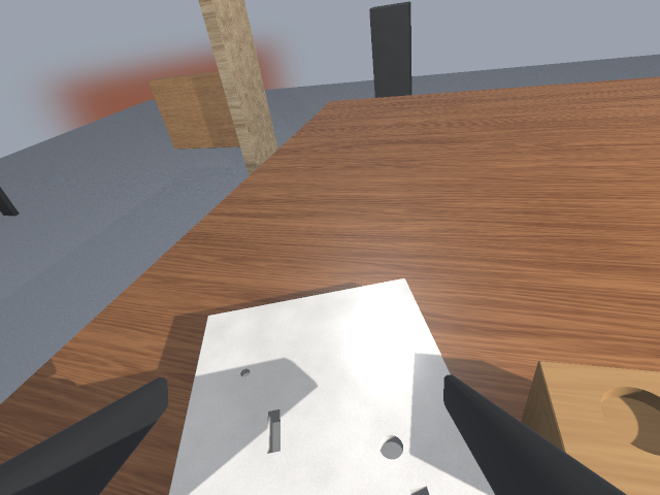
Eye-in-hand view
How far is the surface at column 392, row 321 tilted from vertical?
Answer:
90 deg
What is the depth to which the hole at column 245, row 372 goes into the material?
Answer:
4 millimetres
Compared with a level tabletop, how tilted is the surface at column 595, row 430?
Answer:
0 deg
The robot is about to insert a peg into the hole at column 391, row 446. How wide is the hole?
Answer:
11 millimetres
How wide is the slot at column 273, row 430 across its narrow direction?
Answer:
6 millimetres
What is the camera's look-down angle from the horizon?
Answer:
34 deg
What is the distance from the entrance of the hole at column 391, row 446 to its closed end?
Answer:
6 millimetres
